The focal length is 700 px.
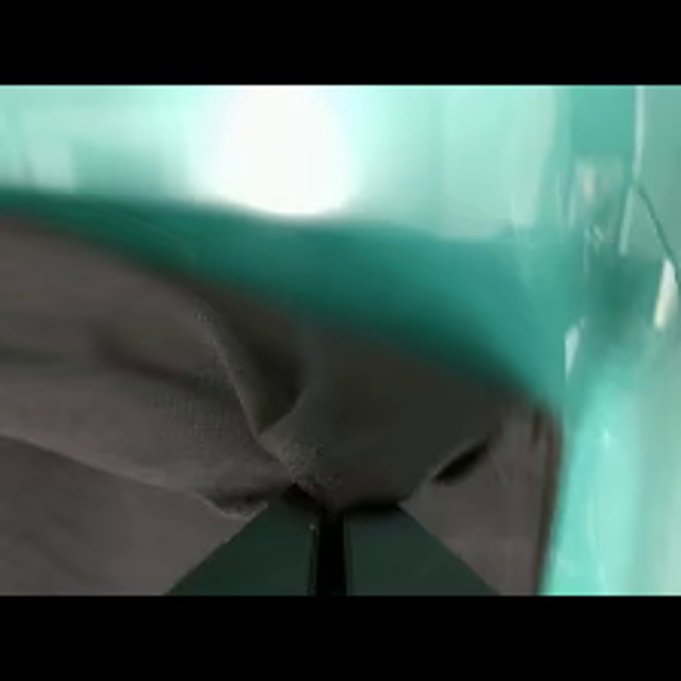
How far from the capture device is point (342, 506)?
0.15 metres

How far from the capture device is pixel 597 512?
26.2 centimetres

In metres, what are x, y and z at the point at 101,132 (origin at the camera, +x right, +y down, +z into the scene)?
(-0.069, -0.088, 0.249)

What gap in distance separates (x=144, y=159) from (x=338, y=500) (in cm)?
15.8

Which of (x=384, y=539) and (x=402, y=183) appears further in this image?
(x=402, y=183)

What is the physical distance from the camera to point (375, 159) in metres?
0.23

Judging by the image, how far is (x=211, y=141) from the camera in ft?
0.79

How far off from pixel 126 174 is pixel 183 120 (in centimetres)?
3.0

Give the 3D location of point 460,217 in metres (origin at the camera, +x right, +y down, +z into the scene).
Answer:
(0.053, -0.052, 0.223)

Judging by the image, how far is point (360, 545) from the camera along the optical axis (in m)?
0.12

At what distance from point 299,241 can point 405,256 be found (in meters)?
0.04

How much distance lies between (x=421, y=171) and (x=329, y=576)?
5.45 inches

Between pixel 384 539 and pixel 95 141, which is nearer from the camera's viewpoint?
pixel 384 539

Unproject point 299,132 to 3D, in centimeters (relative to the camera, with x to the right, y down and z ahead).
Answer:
(0.1, -8.1, 23.0)

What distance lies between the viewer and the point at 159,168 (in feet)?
0.81

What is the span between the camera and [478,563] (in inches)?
11.17

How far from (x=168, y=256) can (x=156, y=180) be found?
0.089 ft

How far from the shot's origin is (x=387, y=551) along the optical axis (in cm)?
11.7

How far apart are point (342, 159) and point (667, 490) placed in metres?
0.16

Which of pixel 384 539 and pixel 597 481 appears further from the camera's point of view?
pixel 597 481

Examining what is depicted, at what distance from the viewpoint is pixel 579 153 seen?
0.21m
